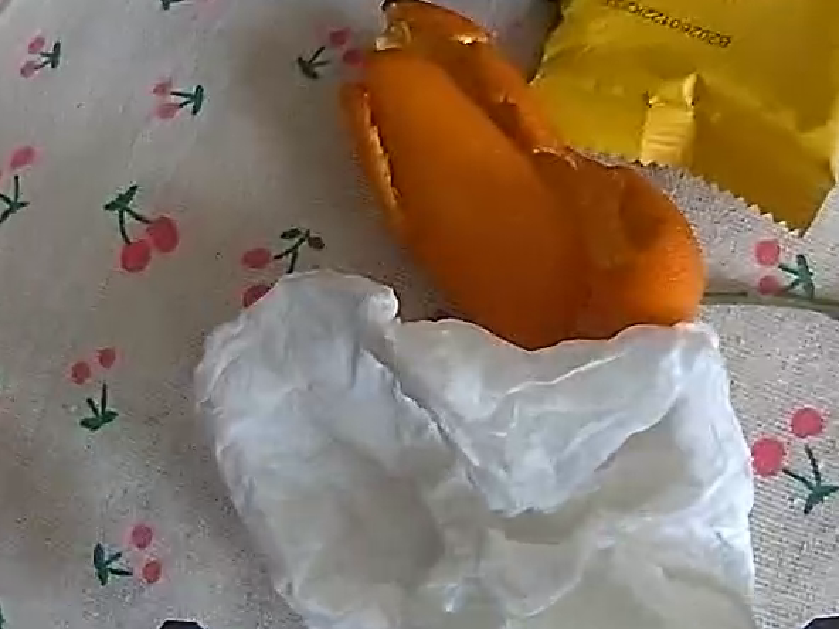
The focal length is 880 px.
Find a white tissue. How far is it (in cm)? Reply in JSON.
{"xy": [508, 533], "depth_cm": 11.0}
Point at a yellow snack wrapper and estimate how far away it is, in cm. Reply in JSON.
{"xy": [713, 47], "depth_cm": 13.9}
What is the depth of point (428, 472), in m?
0.114
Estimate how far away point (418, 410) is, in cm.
11.2
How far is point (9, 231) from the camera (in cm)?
15.0
